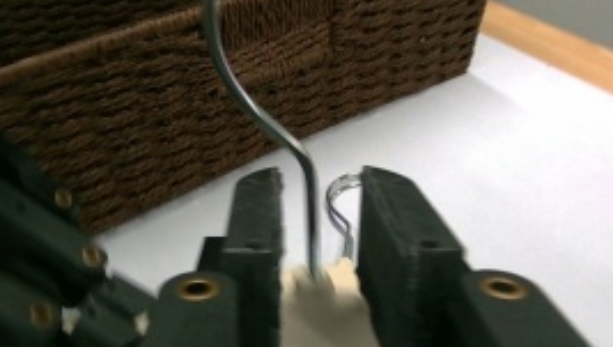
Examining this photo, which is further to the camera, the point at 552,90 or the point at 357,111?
the point at 552,90

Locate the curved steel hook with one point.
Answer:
(233, 86)

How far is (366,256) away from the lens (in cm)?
9.9

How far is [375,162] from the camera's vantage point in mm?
349

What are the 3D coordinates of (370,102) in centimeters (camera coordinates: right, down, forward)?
(4.7, -5.3, 37.6)

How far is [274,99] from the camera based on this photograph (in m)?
0.320

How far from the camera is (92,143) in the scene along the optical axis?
0.866 ft

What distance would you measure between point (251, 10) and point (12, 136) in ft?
0.455

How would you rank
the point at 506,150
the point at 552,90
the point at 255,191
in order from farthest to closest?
1. the point at 552,90
2. the point at 506,150
3. the point at 255,191

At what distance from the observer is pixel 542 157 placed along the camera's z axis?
1.136 feet

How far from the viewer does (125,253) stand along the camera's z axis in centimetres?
29.5

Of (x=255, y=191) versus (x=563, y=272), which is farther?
(x=563, y=272)

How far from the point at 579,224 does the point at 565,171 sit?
4.6 cm

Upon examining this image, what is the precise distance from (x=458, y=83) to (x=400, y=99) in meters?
0.053

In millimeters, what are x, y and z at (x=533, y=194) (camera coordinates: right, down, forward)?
(143, 13, 322)

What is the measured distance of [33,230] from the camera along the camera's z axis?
0.133m

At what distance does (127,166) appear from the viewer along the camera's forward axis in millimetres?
283
